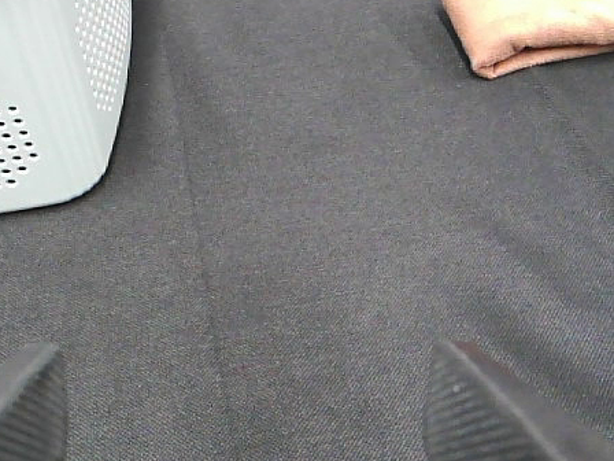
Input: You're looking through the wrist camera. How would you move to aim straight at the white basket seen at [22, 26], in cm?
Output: left: 11.0; up: 3.8
